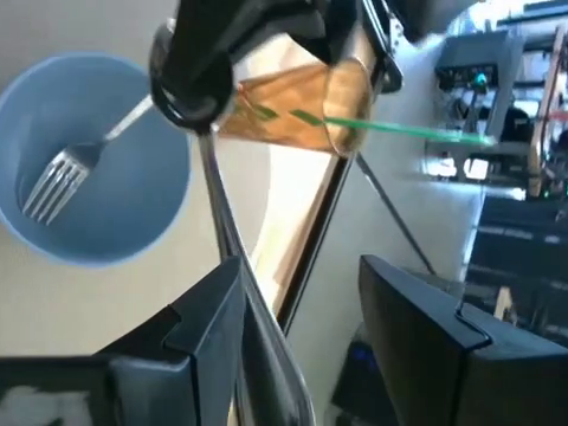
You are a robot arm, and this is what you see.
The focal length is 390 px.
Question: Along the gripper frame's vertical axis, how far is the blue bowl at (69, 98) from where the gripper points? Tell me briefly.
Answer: 3 cm up in the tool frame.

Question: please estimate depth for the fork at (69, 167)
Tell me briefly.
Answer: It's 30 cm away.

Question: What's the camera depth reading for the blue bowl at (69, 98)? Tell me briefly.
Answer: Depth: 28 cm.

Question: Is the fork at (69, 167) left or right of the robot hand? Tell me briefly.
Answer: My answer: left.

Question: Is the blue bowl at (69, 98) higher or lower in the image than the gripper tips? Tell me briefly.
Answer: In the image, the blue bowl at (69, 98) appears higher than the gripper tips.

